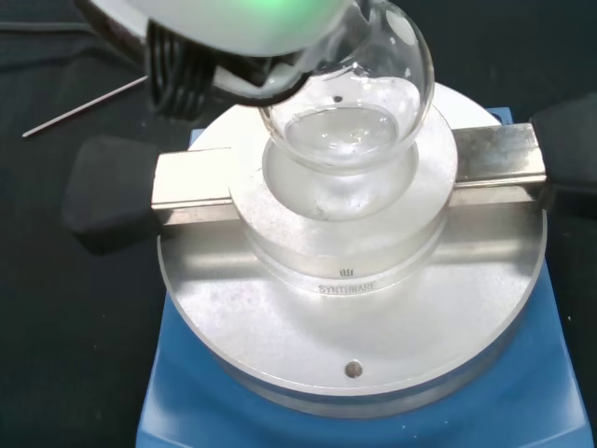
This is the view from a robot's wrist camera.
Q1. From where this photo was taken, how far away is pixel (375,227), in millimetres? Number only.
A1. 179

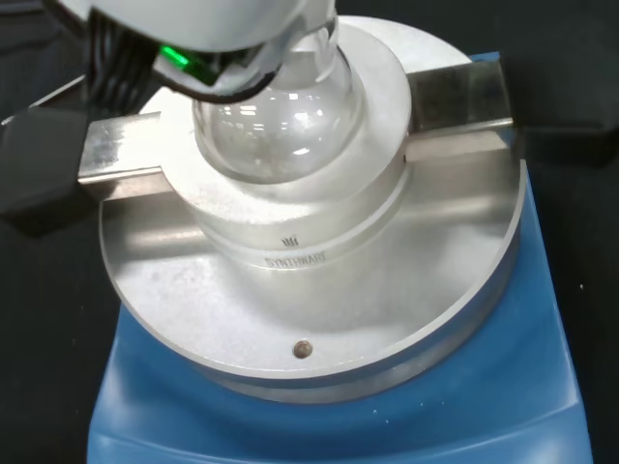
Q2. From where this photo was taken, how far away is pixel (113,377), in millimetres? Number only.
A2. 212

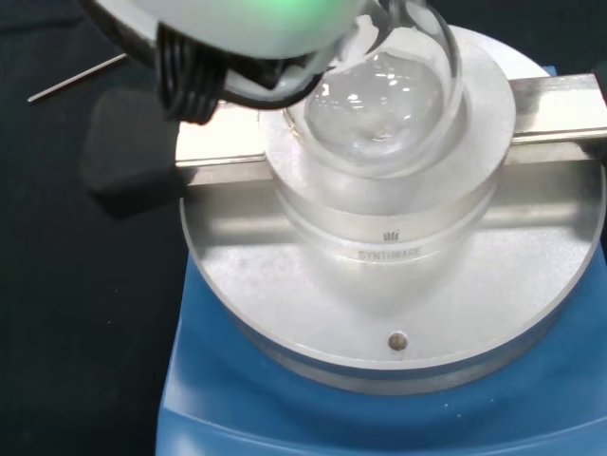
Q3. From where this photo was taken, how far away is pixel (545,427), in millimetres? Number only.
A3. 185

